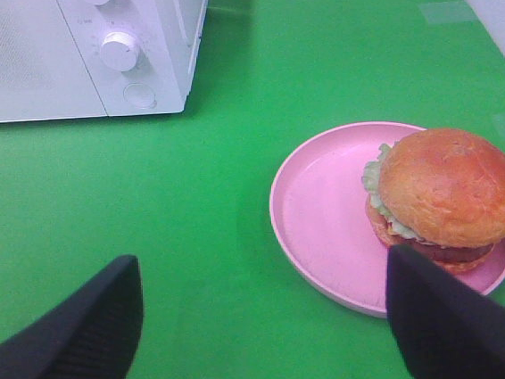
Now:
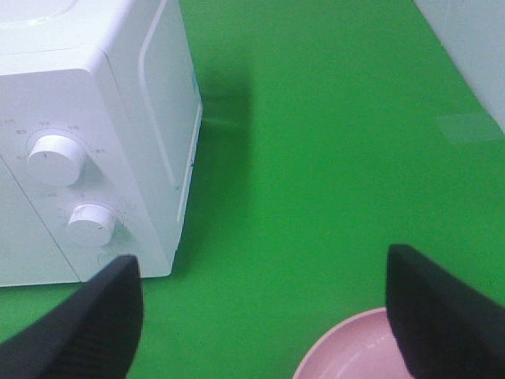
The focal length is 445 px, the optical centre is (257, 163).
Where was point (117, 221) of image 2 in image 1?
[140, 51]
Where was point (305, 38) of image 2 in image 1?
out of view
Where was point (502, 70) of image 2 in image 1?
out of view
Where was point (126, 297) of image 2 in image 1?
on the gripper
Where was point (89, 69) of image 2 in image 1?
out of view
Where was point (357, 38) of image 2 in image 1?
out of view
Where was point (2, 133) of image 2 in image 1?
out of view
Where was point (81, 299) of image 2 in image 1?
on the gripper
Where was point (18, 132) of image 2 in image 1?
out of view
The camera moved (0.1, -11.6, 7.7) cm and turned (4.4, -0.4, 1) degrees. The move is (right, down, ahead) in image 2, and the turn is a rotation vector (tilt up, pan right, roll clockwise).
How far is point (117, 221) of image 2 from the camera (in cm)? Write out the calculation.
Same point in image 1: (140, 51)
Lens distortion: small
Without the rotation = (140, 51) rotated by (-4.4, 0.4, -1) degrees = (144, 89)
Parallax in y = 89 − 221 = -132 px
Pixels from centre = 89 − 163 = -74 px
Depth = (focal length × move down − pixels from centre × move ahead) ÷ parallax = (445 × (-11.6) − (-74) × 7.7) ÷ (-132) = (-5162 − (-569.8)) ÷ (-132) = -4592.2 ÷ (-132) = 34.8 cm
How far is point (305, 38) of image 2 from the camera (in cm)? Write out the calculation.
Same point in image 1: out of view, so can't triangulate
Estimated depth ≈ 71.1 cm
